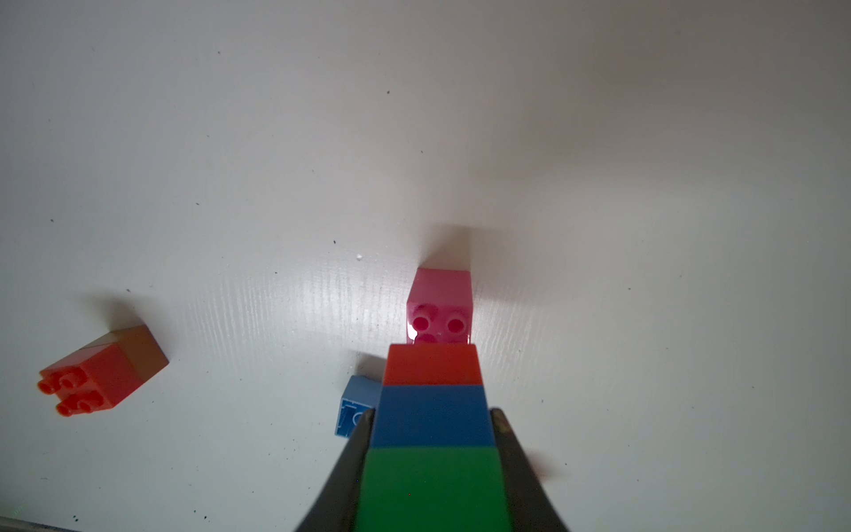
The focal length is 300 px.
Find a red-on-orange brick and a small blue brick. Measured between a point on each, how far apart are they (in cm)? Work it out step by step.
Red-on-orange brick: at (418, 362), depth ≈ 9.8 cm
Small blue brick: at (423, 416), depth ≈ 8.2 cm
Difference in the image plane ≈ 0.9 cm
Depth difference = 9.8 - 8.2 = 1.6 cm
Straight-line distance = √(difference in the image plane² + depth difference²) = √(0.9² + 1.6²) = 1.8 cm
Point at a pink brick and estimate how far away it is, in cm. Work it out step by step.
Position in the image: (441, 289)
Opposite edges: (407, 305), (472, 305)
Apparent size = 472 - 407 = 65 px
True size ≈ 3.0 cm
Distance = focal length · true size / apparent size = 300 · 3.0 / 65 = 13.8 cm
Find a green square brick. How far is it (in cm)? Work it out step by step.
Position in the image: (456, 471)
Opposite edges: (360, 489), (504, 489)
Apparent size = 504 - 360 = 144 px
True size ≈ 3.2 cm
Distance = focal length · true size / apparent size = 300 · 3.2 / 144 = 6.7 cm
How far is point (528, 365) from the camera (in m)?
0.191
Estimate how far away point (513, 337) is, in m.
0.185
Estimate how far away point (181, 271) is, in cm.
17.9
